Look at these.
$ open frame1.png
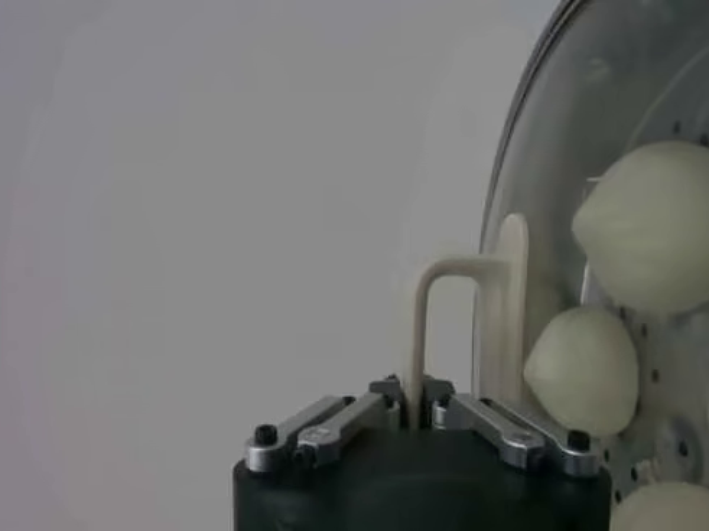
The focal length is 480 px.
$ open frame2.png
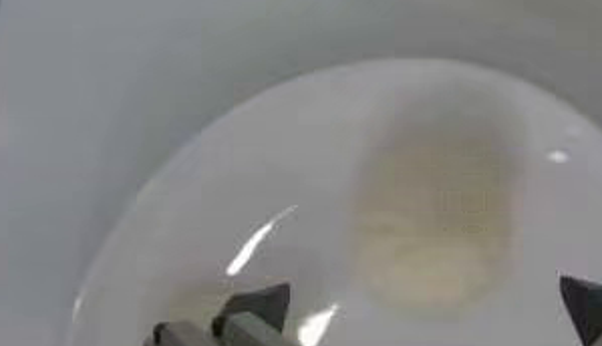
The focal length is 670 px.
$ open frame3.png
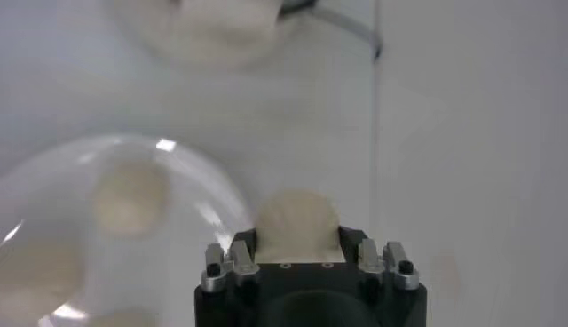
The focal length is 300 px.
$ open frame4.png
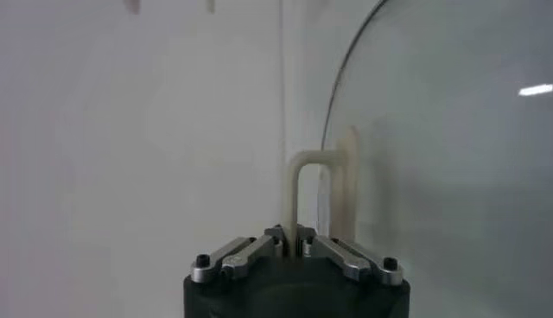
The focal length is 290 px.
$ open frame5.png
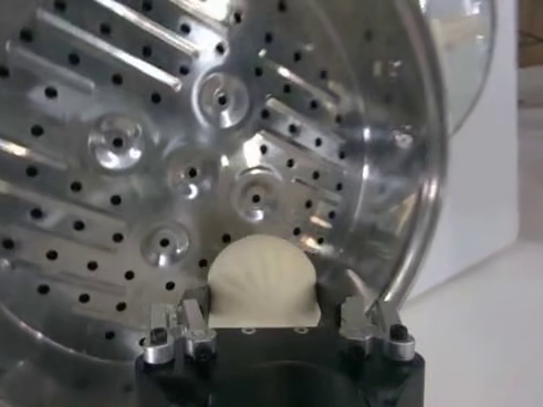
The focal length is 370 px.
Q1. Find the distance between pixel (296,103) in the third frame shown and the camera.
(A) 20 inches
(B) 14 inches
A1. (A)

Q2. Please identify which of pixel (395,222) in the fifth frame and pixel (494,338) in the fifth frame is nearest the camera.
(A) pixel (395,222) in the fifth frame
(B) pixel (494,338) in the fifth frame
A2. (A)

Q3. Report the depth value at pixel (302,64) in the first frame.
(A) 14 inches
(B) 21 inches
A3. (B)

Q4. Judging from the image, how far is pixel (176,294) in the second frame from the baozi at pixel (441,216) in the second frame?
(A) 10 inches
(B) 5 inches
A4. (B)

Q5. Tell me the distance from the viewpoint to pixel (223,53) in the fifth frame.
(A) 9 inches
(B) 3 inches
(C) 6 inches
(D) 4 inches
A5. (A)

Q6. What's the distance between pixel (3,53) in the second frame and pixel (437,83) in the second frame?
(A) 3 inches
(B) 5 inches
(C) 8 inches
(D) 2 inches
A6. (C)

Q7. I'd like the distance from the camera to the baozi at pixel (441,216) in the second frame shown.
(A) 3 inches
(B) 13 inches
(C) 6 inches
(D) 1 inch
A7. (B)

